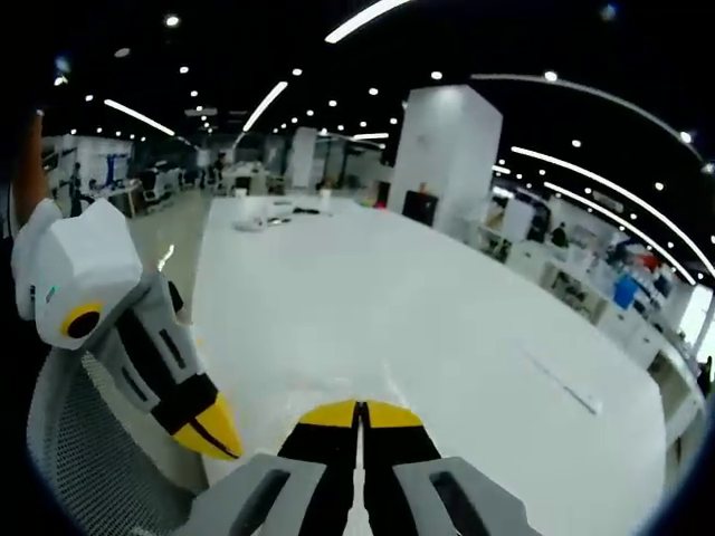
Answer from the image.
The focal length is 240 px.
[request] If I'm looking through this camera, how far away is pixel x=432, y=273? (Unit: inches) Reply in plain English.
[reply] Pixel x=432, y=273 appears at a camera distance of 27.9 inches.
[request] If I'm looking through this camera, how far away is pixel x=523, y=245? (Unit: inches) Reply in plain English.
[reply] Pixel x=523, y=245 appears at a camera distance of 78.8 inches.
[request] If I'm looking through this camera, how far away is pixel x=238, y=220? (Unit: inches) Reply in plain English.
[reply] Pixel x=238, y=220 appears at a camera distance of 33.1 inches.
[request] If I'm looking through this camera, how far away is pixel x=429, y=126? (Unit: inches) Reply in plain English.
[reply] Pixel x=429, y=126 appears at a camera distance of 95.0 inches.
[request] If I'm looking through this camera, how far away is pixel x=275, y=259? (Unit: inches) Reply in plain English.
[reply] Pixel x=275, y=259 appears at a camera distance of 23.3 inches.
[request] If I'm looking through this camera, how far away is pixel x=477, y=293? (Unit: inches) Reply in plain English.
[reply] Pixel x=477, y=293 appears at a camera distance of 25.1 inches.
